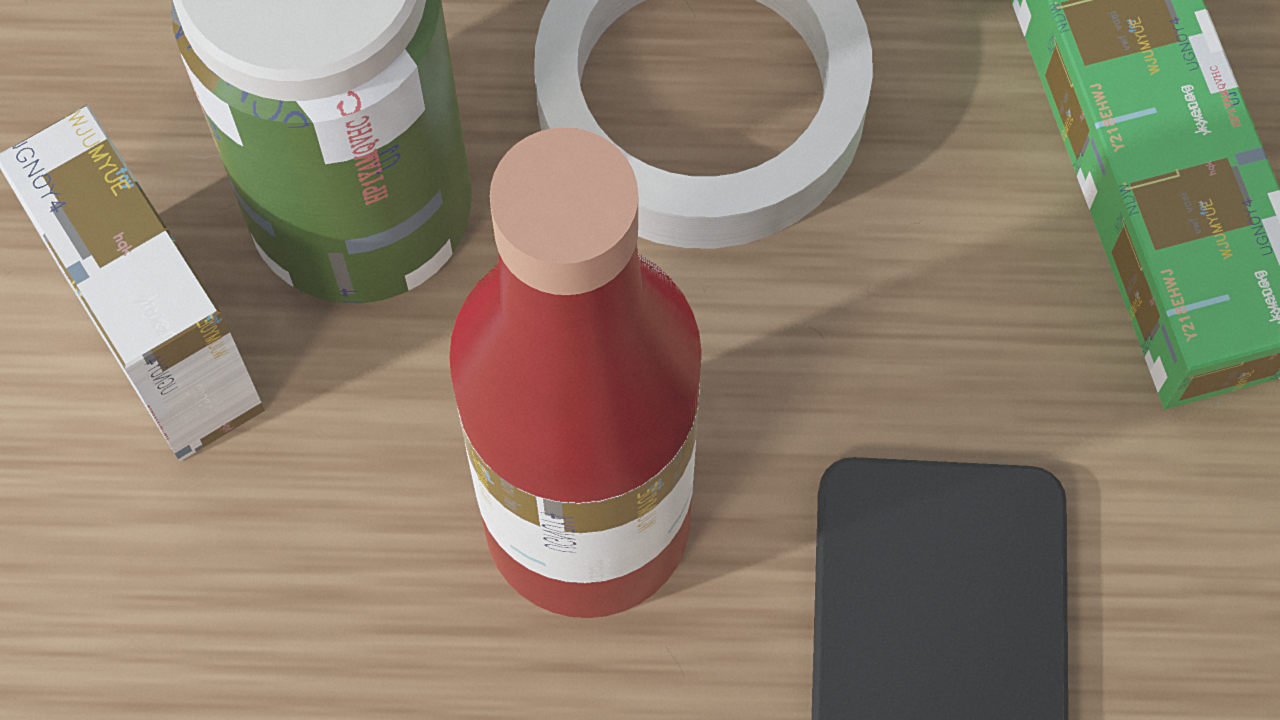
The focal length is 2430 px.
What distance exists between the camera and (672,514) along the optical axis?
2.096 feet

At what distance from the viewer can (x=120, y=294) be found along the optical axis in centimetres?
64.2

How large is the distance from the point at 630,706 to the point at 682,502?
76mm

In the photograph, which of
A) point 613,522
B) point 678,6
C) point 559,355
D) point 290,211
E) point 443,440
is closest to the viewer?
point 559,355

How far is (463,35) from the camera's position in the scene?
0.760 m

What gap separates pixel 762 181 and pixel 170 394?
0.183 m

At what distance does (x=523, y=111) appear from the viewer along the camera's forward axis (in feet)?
2.465

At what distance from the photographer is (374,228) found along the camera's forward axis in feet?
2.213

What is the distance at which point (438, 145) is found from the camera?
662 mm

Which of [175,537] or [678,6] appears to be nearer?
[175,537]

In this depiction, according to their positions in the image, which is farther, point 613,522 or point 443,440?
point 443,440

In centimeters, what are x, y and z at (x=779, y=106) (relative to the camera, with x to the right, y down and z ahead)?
(4.3, -7.9, 75.2)

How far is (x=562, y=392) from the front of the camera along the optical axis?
1.782ft

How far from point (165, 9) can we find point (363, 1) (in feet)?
0.615

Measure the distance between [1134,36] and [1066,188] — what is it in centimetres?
5.1

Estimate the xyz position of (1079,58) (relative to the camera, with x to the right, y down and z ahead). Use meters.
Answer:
(0.130, -0.089, 0.718)

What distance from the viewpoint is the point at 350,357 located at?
723mm
